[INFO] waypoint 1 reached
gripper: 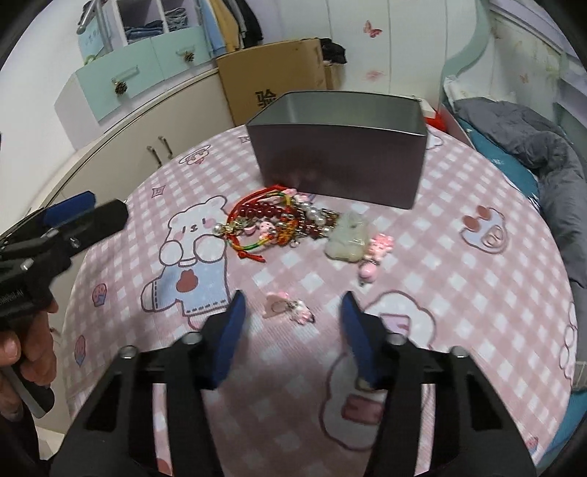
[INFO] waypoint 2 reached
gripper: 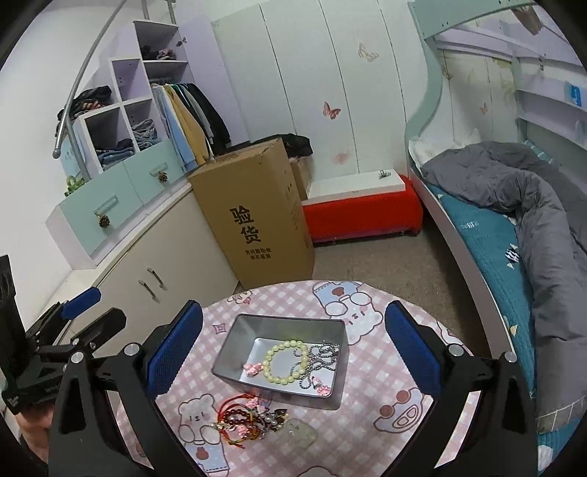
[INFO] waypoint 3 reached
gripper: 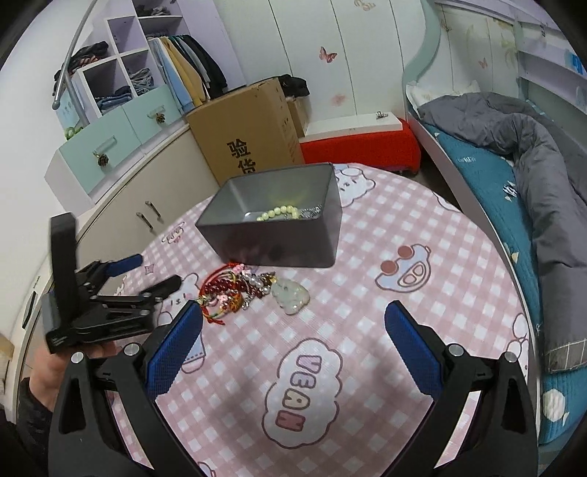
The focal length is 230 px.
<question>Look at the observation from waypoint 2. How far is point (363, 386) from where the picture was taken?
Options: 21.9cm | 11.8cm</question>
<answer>21.9cm</answer>
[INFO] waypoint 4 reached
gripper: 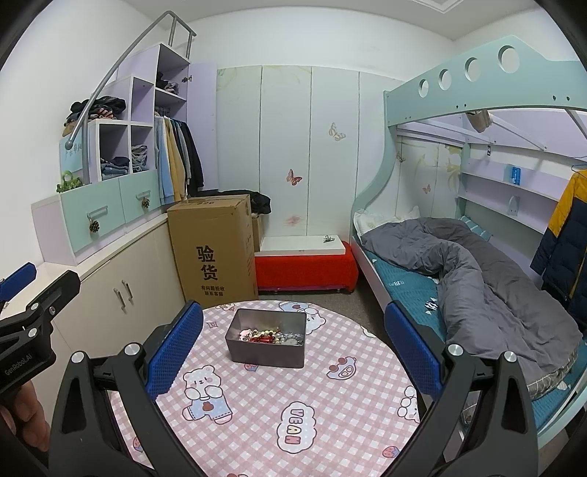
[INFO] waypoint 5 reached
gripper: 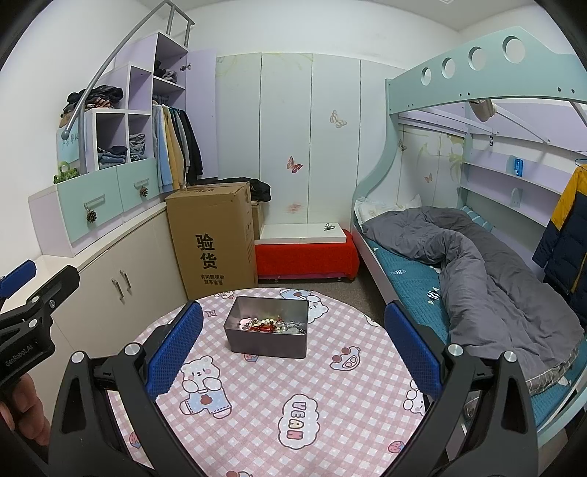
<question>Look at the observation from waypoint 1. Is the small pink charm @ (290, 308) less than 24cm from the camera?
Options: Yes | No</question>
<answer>Yes</answer>
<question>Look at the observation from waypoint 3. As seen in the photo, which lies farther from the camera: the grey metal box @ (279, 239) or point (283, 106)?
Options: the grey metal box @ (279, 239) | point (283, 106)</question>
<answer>point (283, 106)</answer>
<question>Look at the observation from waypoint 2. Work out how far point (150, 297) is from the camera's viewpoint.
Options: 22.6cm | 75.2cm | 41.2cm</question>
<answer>75.2cm</answer>
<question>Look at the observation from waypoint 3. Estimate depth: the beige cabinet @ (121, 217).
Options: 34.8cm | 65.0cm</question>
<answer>65.0cm</answer>
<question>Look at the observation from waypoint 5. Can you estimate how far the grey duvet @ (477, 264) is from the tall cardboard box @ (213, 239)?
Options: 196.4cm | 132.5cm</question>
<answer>132.5cm</answer>
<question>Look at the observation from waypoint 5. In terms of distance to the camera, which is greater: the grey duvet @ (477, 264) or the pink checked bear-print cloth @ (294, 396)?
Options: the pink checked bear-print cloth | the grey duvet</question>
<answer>the grey duvet</answer>
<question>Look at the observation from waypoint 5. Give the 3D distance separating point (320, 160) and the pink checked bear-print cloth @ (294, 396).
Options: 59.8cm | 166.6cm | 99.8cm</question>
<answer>166.6cm</answer>
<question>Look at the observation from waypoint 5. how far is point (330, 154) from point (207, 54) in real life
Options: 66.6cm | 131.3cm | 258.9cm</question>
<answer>131.3cm</answer>
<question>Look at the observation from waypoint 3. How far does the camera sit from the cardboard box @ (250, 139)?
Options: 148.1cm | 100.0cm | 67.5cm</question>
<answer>100.0cm</answer>
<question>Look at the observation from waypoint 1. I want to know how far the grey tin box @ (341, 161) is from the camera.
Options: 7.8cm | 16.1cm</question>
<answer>16.1cm</answer>
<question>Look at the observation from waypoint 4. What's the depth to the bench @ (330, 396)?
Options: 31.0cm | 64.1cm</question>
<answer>31.0cm</answer>
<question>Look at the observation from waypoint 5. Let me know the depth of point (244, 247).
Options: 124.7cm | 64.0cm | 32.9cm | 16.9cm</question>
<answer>124.7cm</answer>
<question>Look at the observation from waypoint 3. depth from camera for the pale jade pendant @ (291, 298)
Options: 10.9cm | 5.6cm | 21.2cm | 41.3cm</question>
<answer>21.2cm</answer>
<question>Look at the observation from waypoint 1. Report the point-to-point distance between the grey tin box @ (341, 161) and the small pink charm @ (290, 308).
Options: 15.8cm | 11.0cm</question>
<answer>11.0cm</answer>
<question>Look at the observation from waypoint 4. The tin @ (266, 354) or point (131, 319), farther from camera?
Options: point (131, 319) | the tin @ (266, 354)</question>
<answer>point (131, 319)</answer>
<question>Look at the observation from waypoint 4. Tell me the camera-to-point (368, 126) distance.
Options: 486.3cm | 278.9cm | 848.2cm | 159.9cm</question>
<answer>159.9cm</answer>
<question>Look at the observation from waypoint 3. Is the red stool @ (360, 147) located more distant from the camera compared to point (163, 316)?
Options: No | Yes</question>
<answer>Yes</answer>
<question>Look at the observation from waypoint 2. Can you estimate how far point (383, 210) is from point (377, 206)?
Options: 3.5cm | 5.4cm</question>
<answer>5.4cm</answer>
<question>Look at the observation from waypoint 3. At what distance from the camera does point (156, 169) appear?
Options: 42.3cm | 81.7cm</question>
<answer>81.7cm</answer>
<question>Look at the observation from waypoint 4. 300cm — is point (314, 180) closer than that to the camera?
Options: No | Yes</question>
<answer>Yes</answer>
